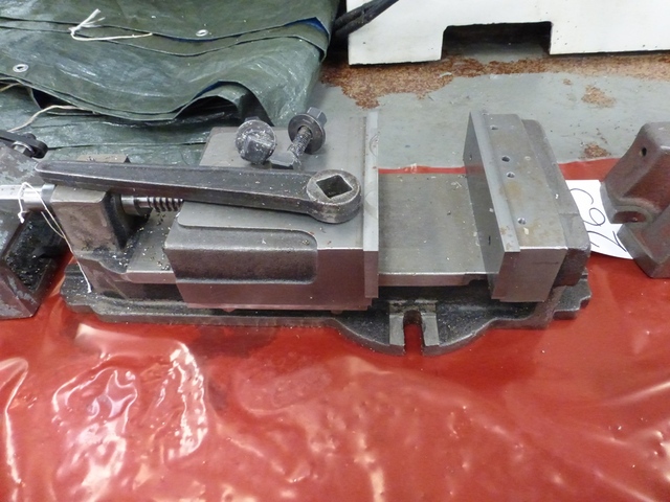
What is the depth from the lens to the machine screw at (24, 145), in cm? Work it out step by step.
Opposite edges: (12, 147), (33, 147)
Physical span across the view ≈ 2.3 cm
Span in the image = 33 − 12 = 21 px
Focal length ≈ 460 px
Distance from the camera = focal length × physical span / span in the image = 460 × 2.3 / 21 = 50.4 cm
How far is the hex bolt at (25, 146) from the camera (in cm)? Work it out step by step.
Opposite edges: (17, 134), (35, 156)
Physical span across the view ≈ 3.0 cm
Span in the image = √((35 − 17)² + (156 − 134)²) = 28 px
Distance from the camera = focal length × physical span / span in the image = 460 × 3.0 / 28 = 49.3 cm
